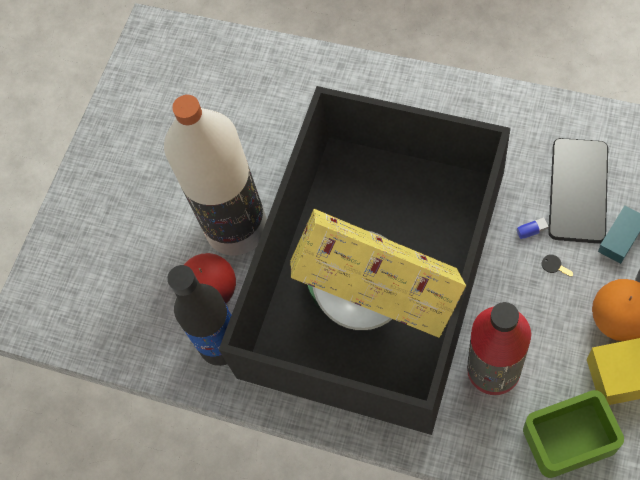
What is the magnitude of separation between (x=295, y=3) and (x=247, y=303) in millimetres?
1363

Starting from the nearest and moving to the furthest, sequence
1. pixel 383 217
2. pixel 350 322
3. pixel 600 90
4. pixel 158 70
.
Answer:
pixel 350 322, pixel 383 217, pixel 158 70, pixel 600 90

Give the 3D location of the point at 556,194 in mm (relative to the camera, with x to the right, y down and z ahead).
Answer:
(319, -61, 1320)

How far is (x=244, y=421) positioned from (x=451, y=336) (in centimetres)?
29.5

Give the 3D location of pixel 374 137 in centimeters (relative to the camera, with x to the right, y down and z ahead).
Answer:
(7.5, -14.2, 135.6)

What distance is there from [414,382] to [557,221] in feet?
0.96

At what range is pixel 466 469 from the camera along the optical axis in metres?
1.19

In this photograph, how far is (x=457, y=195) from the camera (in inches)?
52.76

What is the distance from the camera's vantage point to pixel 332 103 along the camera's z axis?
4.292ft

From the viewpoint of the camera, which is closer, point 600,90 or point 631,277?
point 631,277

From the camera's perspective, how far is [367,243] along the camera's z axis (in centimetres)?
112.2

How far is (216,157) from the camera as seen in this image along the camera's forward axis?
3.680 feet

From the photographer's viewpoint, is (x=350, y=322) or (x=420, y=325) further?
(x=350, y=322)

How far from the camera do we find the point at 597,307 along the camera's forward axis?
1.20 meters

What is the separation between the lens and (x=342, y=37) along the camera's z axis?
7.667 feet

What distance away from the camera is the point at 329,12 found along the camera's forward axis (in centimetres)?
237.1

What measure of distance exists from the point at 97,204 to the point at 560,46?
4.247 feet
